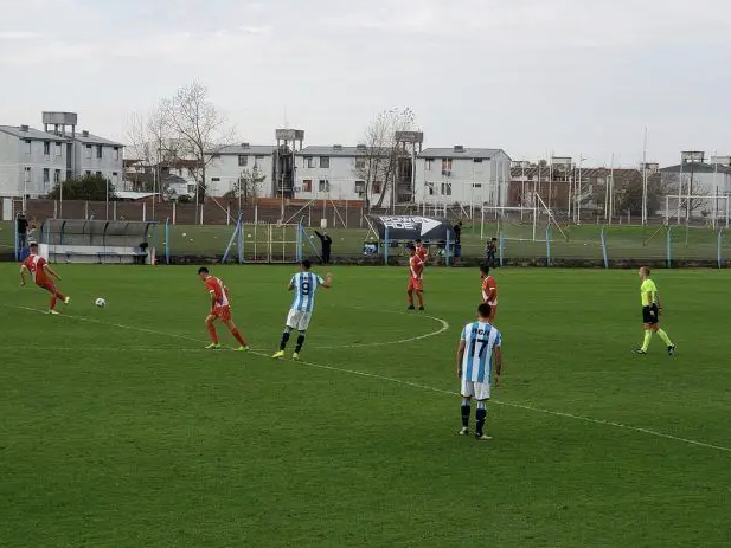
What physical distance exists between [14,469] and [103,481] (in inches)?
53.5

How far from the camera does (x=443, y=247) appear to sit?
232 feet

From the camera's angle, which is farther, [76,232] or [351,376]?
[76,232]

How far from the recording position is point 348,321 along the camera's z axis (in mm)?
34201

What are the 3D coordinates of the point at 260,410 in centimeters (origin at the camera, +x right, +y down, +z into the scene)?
(-178, 230, 1875)

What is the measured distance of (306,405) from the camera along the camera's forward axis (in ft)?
63.4

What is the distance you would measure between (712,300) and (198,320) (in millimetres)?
22286

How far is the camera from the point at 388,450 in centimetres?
1589

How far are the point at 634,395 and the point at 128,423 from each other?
949 centimetres

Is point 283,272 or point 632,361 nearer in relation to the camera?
point 632,361

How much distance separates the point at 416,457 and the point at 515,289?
3450cm

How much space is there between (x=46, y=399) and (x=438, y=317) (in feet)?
60.7

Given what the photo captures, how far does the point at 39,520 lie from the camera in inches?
474

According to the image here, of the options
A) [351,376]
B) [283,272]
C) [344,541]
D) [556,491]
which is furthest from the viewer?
[283,272]

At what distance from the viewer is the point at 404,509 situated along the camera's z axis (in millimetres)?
12795

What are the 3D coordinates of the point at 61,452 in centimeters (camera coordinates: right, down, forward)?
(-418, 246, 1526)

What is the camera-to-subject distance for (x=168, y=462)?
48.7ft

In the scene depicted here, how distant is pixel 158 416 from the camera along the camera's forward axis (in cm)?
1811

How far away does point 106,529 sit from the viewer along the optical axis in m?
11.7

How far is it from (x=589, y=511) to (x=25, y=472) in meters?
7.01

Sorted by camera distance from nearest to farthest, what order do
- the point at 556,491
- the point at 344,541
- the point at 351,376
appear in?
the point at 344,541 < the point at 556,491 < the point at 351,376

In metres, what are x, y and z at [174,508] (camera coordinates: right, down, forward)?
(-2.16, 2.66, 12.60)

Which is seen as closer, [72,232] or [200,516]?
[200,516]
